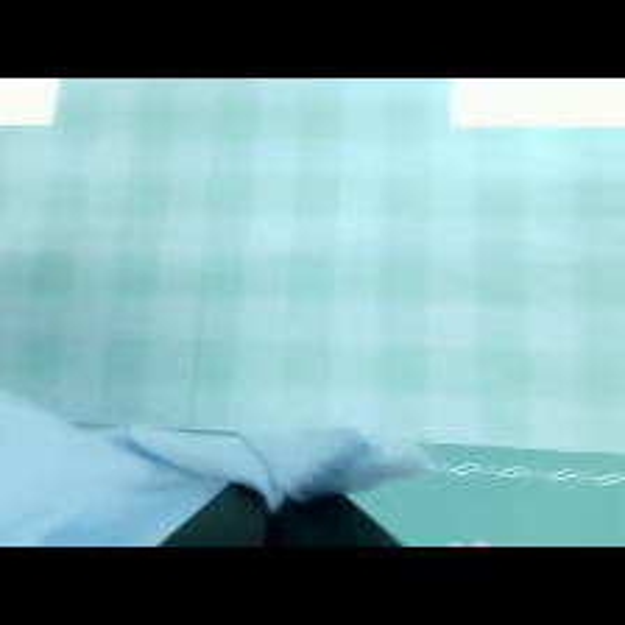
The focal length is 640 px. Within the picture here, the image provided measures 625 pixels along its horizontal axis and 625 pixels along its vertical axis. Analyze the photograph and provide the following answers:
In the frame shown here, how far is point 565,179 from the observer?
558mm

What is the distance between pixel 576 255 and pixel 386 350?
0.587 ft

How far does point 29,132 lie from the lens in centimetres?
64.0

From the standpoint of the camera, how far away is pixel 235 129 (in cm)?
61.2

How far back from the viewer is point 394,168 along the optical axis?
22.94 inches

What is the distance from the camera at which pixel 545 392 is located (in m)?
0.515

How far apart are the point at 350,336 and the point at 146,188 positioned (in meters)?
0.242

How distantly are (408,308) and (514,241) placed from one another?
0.356 feet

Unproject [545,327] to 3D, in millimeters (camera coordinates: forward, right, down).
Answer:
(529, 226, -16)

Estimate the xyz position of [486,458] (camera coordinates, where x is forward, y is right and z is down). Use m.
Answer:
(0.506, 0.170, 0.088)

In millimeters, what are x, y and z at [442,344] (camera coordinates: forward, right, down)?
(537, 143, -2)

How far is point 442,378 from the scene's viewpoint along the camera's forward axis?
20.82 inches

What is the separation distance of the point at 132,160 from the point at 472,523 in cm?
44.7

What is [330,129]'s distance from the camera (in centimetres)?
59.9

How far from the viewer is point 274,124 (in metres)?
0.608

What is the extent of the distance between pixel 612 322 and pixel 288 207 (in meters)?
0.290

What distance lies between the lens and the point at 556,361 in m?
0.521

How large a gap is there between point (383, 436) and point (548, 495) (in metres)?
0.132
